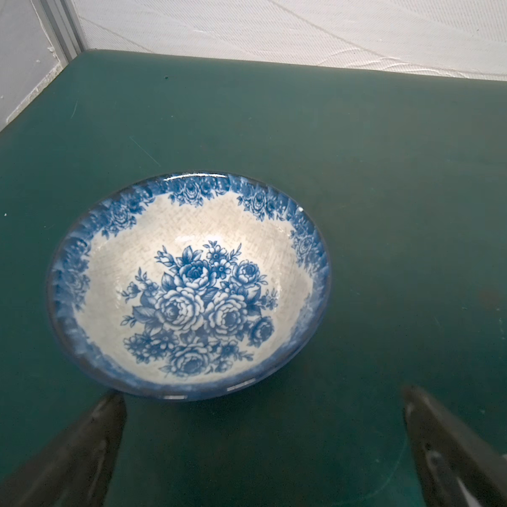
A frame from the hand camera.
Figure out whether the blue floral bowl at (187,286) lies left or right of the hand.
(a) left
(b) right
(a)
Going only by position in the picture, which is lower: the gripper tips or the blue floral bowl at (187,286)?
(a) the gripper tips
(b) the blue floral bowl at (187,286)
(a)
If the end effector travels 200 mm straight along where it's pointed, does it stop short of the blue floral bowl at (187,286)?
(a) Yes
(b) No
(b)
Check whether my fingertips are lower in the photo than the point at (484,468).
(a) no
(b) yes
(a)
